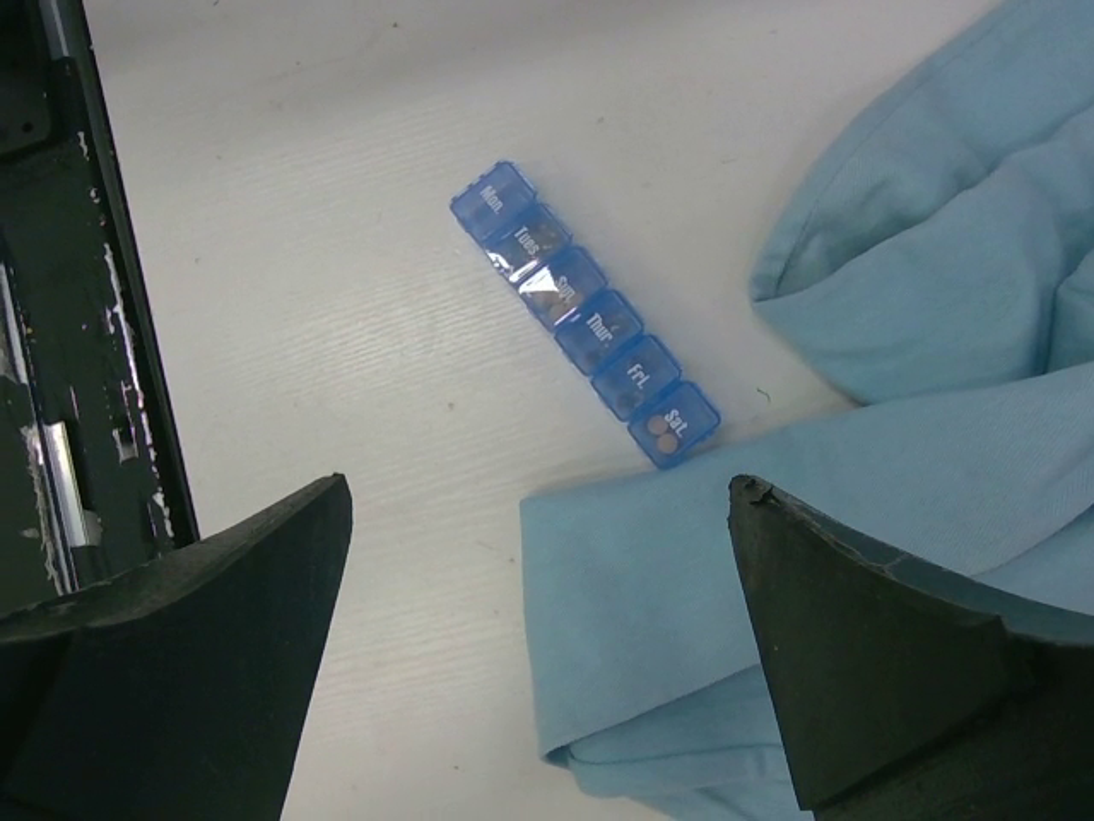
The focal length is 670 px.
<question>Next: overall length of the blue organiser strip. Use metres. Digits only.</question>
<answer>0.167</answer>
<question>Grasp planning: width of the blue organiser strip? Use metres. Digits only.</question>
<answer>0.036</answer>
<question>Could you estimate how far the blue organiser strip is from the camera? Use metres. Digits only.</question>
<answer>0.326</answer>
